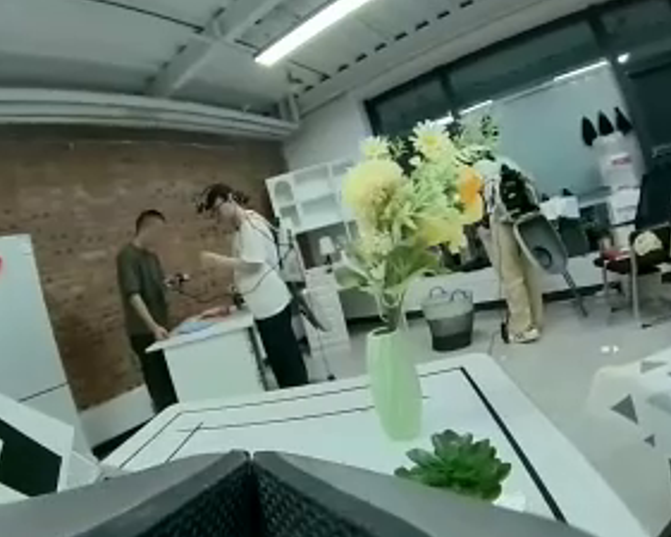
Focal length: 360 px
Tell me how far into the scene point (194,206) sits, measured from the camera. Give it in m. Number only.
3.17

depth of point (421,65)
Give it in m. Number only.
3.63

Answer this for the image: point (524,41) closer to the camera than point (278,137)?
yep

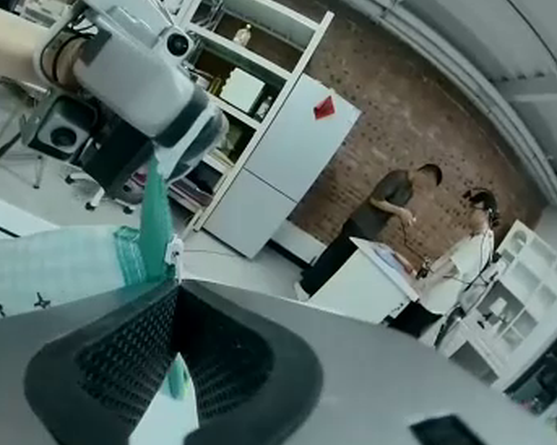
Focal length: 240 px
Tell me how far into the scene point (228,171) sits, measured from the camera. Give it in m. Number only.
1.83

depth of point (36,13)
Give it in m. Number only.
1.11

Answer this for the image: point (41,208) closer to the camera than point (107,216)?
yep

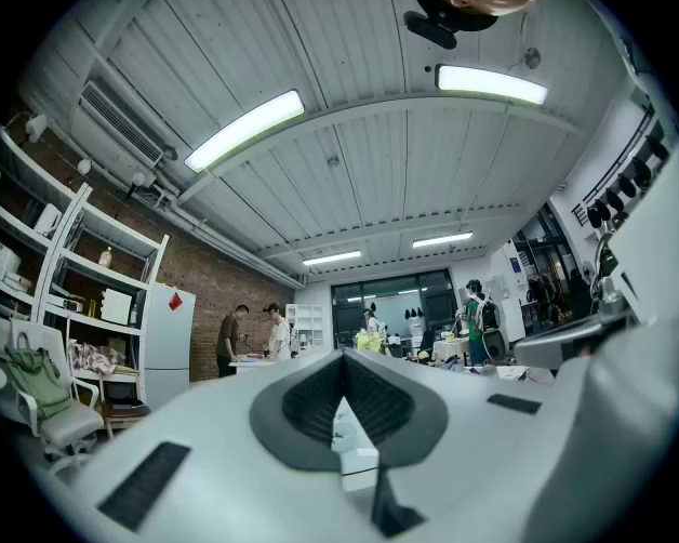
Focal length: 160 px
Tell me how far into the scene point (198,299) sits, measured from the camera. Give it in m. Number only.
2.05

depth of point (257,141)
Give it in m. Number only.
1.21

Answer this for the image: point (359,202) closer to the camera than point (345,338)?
yep

